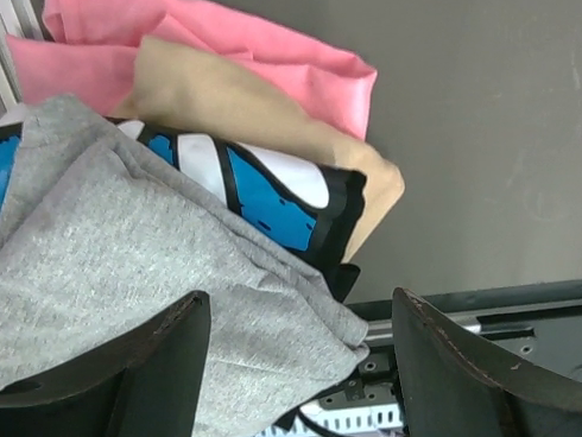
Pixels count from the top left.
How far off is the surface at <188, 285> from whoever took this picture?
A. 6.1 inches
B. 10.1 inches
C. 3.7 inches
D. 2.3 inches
B
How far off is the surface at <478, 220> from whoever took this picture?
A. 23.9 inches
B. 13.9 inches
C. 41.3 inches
B
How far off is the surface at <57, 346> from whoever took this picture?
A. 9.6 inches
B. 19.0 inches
A
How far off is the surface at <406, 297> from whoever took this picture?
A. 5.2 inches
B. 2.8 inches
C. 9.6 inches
A
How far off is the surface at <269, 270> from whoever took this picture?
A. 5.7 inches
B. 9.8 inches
B
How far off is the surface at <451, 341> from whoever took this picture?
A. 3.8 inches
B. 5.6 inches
A
